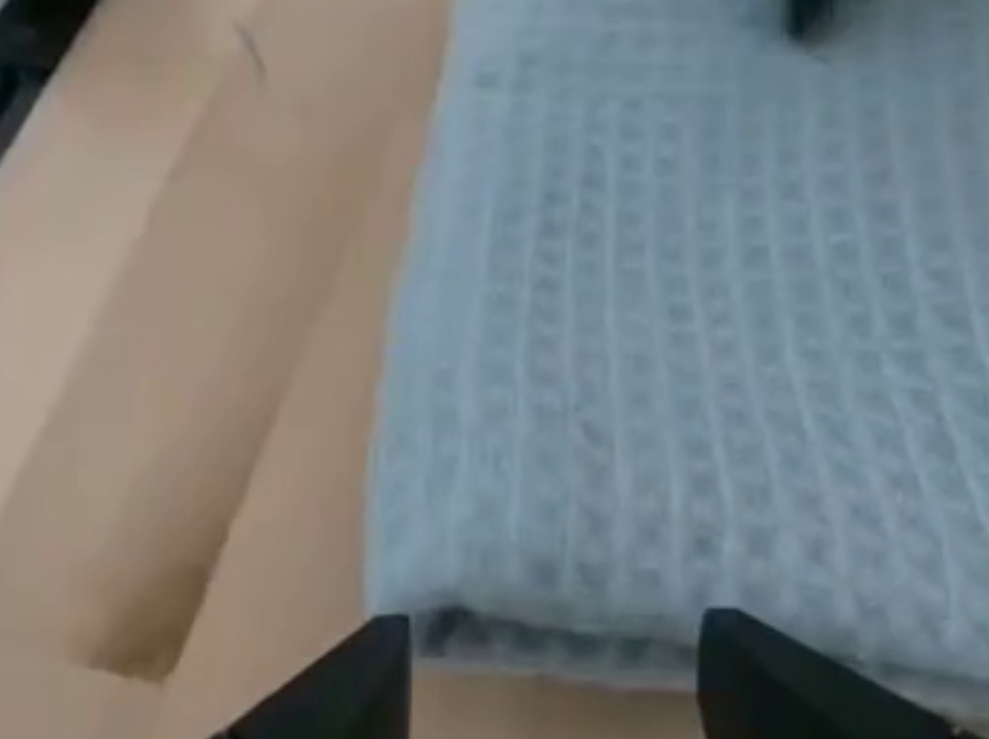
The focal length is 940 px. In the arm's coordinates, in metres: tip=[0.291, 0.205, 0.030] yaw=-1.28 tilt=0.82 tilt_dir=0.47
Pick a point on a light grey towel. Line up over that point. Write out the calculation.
Light grey towel: pixel (752, 392)
Spot straight below the gripper: (582, 720)
Gap right in the image ≈ 0.030 m
Gap up in the image ≈ 0.047 m
Image right, in the arm's axes = (cos(yaw), sin(yaw)) = (cos(-1.28), sin(-1.28)) = (0.287, -0.958)
Image up, in the arm's axes = (-sin(yaw), cos(yaw)) = (0.958, 0.287)
Move = gap right · image right + gap up · image up = 0.030 · (0.287, -0.958) + 0.047 · (0.958, 0.287) = (0.054, -0.015) m
Goal = tip + move = (0.291, 0.205) + (0.054, -0.015) = (0.345, 0.190) m
Length of the move = √(0.054² + (-0.015)²) = 0.056 m
Lined up already (within 0.02 m)? 0.056 ≥ 0.02, so no
